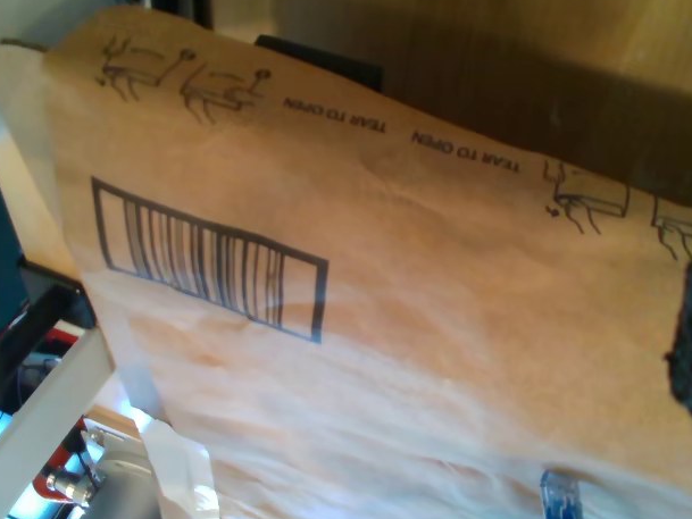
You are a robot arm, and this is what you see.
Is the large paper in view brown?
Yes, it's brown.

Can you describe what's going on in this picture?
A large sheet of brown paper packaging, printed with a barcode, small line drawings and upside-down lettering, fills most of the view. A clear bluish object is at the bottom edge and something dark and rough is at the right edge. On the left there are pale and black structures, with some metallic and red items in the lower corner.

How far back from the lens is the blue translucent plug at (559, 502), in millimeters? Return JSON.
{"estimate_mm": 233}

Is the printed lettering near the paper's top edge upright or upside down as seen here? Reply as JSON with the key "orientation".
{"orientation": "upside down"}

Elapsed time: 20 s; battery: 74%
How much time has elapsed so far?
So far, 20 s have elapsed.

